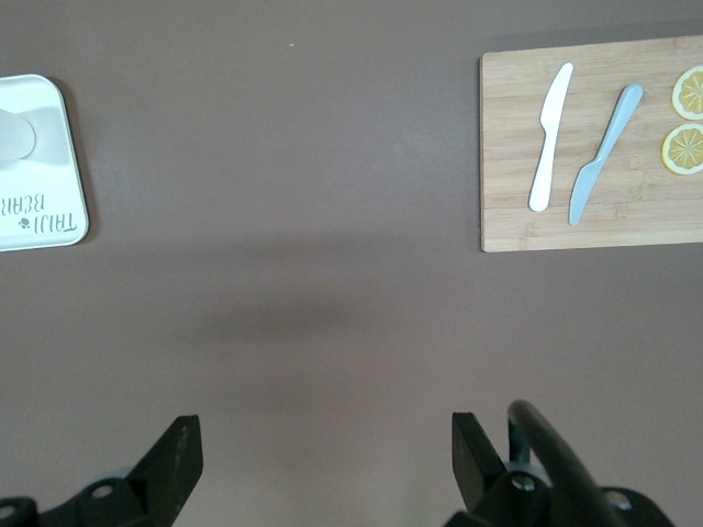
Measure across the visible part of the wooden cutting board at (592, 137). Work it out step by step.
True size ≈ 23.9 cm
Endpoints: (588, 45), (597, 246)
Apparent size = √((597 − 588)² + (246 − 45)²) = 201 px
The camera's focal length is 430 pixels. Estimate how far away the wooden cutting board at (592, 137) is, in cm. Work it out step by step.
Depth = focal length × true size / apparent size = 430 × 23.9 / 201 = 51.1 cm
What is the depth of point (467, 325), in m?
0.571
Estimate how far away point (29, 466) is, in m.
0.654
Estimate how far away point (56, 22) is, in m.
0.533
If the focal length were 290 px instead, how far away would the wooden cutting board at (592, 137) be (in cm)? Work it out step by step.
Depth = focal length × true size / apparent size = 290 × 23.9 / 201 = 34.5 cm
